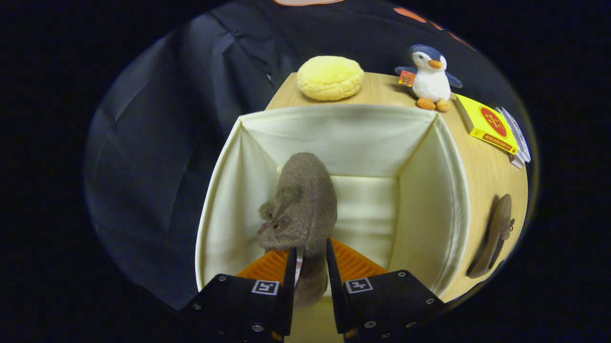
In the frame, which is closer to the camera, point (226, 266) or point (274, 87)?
point (226, 266)

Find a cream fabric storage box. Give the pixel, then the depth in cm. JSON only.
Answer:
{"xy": [429, 200], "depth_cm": 11.7}

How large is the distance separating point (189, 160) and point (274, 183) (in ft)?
1.658

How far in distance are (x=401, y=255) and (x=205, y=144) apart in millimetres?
743

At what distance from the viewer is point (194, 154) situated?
50.0cm

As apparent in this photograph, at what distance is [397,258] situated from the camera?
0.540 feet

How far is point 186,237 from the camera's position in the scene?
1.457 ft

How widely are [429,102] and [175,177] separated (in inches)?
33.57

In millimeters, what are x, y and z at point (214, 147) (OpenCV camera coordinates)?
(-429, -156, 595)

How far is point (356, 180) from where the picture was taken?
0.799ft

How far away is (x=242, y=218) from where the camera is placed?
15.1 centimetres

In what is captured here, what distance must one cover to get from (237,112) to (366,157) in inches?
27.04

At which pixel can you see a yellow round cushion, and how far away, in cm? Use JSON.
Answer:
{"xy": [330, 77], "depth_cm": 26.4}

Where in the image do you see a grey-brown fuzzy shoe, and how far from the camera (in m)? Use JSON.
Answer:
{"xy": [302, 204], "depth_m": 0.137}

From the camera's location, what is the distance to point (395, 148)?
0.156m

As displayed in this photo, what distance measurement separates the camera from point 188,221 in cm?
47.2

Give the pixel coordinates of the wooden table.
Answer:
(482, 176)

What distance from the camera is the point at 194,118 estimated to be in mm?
455

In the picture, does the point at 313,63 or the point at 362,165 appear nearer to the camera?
the point at 362,165

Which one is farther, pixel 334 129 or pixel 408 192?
pixel 408 192

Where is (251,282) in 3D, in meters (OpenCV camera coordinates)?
(-0.031, 0.065, 0.061)

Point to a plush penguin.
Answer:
[429, 78]
